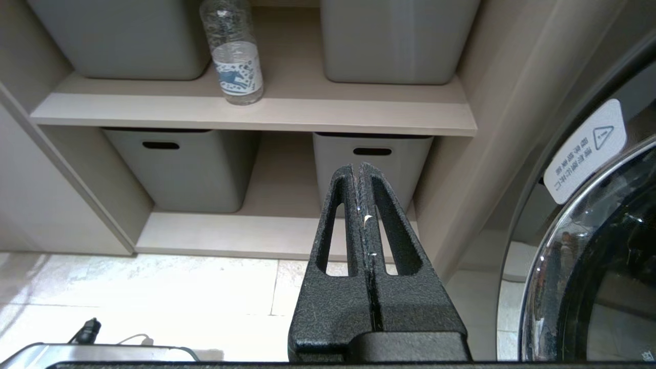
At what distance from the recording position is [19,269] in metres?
0.849

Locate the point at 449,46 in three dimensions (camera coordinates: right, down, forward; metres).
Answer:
(0.197, -0.221, 0.541)

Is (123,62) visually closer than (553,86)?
No

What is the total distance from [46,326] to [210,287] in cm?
36.6

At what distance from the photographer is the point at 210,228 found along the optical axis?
892 mm

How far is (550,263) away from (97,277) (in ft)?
3.147

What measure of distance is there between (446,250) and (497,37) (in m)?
0.430

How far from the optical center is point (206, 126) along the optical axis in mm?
549

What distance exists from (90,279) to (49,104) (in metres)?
0.476

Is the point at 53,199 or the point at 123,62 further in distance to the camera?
the point at 53,199

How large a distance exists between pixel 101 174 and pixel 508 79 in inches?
30.69

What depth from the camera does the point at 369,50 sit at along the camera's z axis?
55.3 cm

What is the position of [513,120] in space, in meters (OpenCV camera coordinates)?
(0.252, -0.086, 0.451)

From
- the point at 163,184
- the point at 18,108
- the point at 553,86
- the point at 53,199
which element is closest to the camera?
the point at 553,86

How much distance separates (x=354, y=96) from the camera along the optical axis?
0.587 meters

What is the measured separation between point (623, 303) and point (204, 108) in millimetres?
590

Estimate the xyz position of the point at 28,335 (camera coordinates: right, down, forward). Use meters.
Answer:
(-0.671, 0.343, 0.746)

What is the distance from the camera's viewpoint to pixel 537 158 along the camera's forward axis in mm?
381

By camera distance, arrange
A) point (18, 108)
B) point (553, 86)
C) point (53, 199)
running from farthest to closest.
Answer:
point (53, 199), point (18, 108), point (553, 86)

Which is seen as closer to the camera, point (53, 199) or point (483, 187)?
point (483, 187)

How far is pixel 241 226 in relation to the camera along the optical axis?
0.898 metres

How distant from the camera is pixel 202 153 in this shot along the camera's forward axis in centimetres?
73.3

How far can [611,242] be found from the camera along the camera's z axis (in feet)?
0.968
